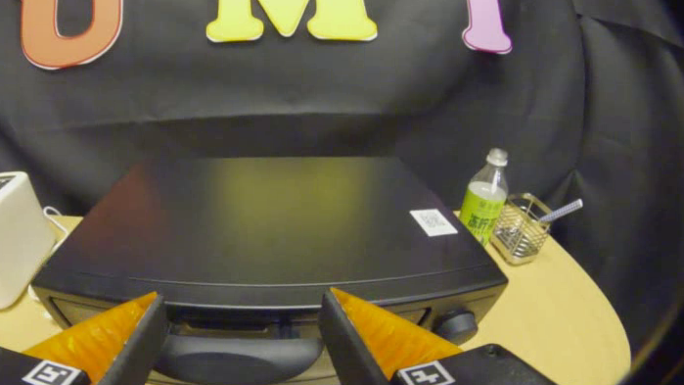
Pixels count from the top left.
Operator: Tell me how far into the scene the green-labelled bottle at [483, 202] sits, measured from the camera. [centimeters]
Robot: 40.2
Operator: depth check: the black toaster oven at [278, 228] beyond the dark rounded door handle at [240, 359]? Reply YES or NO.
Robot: YES
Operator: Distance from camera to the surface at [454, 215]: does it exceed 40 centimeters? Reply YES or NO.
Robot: NO
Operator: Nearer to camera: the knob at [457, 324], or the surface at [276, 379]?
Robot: surface at [276, 379]
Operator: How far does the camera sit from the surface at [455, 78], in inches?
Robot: 26.4
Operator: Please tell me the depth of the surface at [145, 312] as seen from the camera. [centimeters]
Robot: 11.0
